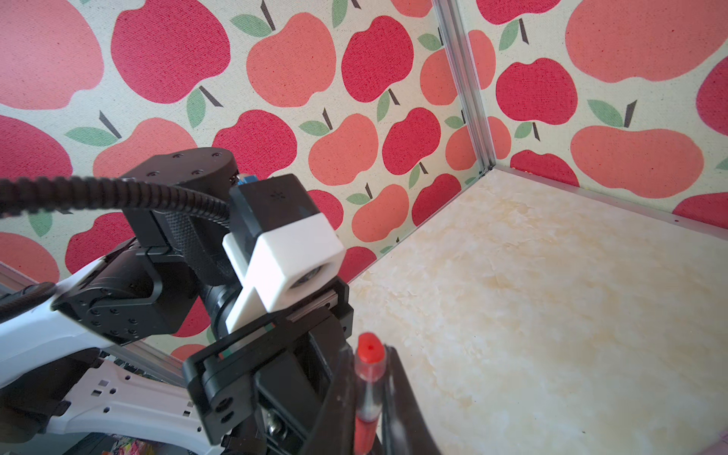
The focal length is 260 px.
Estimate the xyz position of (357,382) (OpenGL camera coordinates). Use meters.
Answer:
(-0.003, -0.048, -0.079)

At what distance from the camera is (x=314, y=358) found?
14.5 cm

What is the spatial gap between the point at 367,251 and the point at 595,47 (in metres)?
0.620

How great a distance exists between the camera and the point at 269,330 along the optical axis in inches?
5.62

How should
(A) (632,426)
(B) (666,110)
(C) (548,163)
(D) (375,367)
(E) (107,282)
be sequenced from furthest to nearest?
(C) (548,163)
(B) (666,110)
(A) (632,426)
(E) (107,282)
(D) (375,367)

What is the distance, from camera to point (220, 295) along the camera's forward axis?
0.178 m

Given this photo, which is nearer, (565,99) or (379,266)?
(565,99)

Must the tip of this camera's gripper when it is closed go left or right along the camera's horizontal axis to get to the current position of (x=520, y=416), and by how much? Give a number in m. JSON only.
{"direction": "right", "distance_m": 0.208}

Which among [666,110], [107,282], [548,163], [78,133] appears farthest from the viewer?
[548,163]

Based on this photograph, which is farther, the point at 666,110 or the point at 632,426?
the point at 666,110

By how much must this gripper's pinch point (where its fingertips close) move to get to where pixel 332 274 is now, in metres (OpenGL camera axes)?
(-0.015, 0.025, -0.025)

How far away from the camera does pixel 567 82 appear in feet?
1.576

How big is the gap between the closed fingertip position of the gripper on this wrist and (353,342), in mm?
507

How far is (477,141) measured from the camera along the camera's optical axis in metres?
0.754

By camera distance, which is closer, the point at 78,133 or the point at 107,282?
the point at 107,282

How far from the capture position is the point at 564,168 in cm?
58.6

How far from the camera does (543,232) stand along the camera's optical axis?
0.519 m

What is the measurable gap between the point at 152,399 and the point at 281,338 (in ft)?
1.160

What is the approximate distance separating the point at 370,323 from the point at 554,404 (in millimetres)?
335

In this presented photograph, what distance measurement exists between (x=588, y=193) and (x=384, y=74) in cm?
51.0

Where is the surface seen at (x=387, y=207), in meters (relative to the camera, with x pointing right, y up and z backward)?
(0.055, 0.022, -0.729)

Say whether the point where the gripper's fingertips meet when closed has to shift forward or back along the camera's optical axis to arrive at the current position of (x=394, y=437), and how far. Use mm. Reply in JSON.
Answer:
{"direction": "back", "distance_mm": 35}

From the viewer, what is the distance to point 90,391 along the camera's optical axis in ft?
1.011

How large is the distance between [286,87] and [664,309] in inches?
27.94

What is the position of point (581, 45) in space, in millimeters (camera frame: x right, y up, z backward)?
(362, 271, -431)

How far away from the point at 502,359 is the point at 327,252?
0.426m

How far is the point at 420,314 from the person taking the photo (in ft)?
1.728
